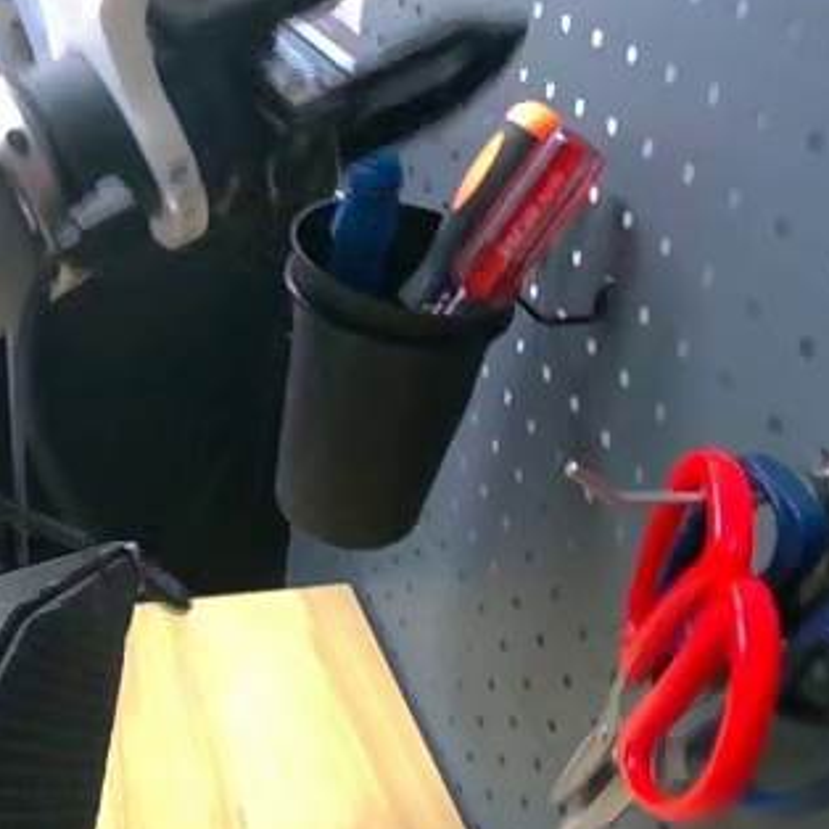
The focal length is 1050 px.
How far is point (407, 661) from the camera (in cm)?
55.4
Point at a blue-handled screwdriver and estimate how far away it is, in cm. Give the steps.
Location: (360, 217)
Opposite edges: (335, 213), (400, 226)
Span in the image = √((400 − 335)² + (226 − 213)²) = 66 px
True span ≈ 2.2 cm
Distance from the camera = focal length × true span ÷ span in the image = 1050 × 2.2 ÷ 66 = 35.0 cm
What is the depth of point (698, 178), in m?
0.308
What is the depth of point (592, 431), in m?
0.369
